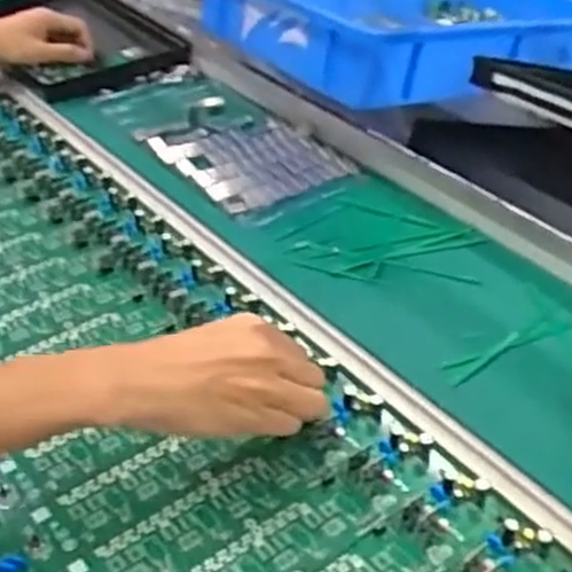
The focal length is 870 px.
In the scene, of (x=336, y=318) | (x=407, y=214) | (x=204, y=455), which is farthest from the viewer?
(x=407, y=214)

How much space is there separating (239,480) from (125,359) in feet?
0.388

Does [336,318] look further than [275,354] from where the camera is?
Yes

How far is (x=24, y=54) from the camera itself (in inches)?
40.96

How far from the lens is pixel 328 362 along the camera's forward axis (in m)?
0.639

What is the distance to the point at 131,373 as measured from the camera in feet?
1.680

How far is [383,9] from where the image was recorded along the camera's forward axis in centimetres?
114.5

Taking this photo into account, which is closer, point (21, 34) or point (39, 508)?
point (39, 508)

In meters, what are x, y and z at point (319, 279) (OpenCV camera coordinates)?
(0.028, -0.006, 0.730)

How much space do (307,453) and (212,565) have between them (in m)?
0.105

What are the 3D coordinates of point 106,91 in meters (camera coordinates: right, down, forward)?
(-0.216, -0.234, 1.034)

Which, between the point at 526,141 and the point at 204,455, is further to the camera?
the point at 526,141

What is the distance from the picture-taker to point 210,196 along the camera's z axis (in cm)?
82.7

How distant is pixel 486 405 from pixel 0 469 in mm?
333

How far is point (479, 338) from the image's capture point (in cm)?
66.7

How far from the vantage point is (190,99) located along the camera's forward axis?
1.012 metres

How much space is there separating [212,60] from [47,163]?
272mm

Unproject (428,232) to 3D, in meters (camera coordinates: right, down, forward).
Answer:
(0.129, -0.049, 0.782)

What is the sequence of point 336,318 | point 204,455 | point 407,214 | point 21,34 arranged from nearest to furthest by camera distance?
point 204,455, point 336,318, point 407,214, point 21,34

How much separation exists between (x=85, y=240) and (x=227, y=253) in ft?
0.440

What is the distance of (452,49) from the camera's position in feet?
2.621

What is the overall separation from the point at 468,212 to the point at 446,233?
0.098ft

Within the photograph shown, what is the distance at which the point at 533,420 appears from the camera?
23.12 inches
